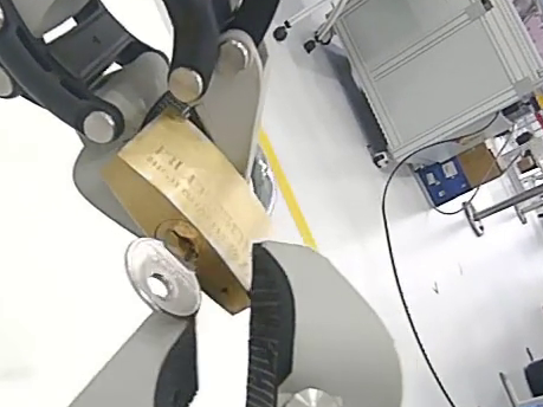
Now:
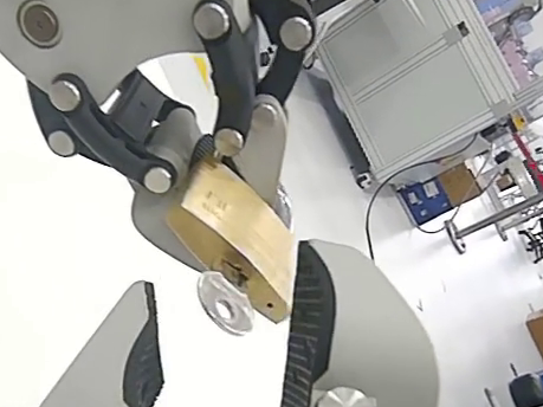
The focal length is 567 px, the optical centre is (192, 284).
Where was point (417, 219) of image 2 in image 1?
[434, 200]
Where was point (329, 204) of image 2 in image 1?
[344, 183]
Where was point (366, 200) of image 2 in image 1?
[382, 180]
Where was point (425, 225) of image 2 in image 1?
[442, 206]
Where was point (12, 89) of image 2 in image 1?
hidden
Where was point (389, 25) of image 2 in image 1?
out of view
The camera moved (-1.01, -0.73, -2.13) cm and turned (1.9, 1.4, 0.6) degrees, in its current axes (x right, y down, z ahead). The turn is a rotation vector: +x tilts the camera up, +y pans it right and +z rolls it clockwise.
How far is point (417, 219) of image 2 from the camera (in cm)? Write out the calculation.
In image 1: (434, 200)
Lens distortion: small
With the camera's turn undone = (434, 200) rotated by (-1.9, -1.4, -0.6) degrees = (416, 217)
Shift in y = 217 - 219 = -2 px, too small to triangulate
Depth ≈ 387.5 cm
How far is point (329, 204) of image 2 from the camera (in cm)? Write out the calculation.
In image 1: (344, 183)
Lens distortion: small
With the camera's turn undone = (344, 183) rotated by (-1.9, -1.4, -0.6) degrees = (328, 201)
Shift in y = 201 - 204 = -3 px, too small to triangulate
Depth ≈ 283.5 cm
